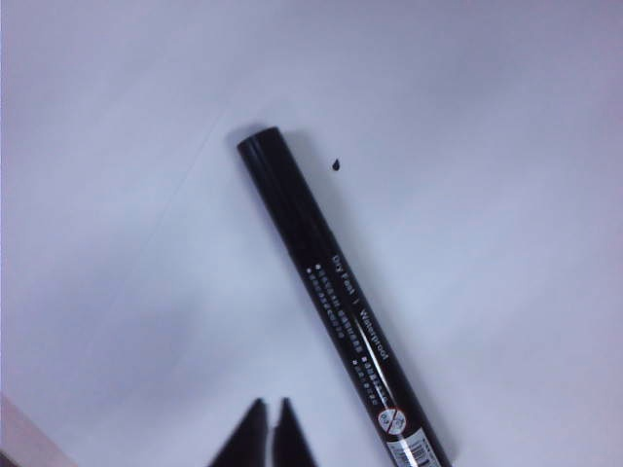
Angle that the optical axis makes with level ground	84 deg
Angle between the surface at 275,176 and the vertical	82 deg
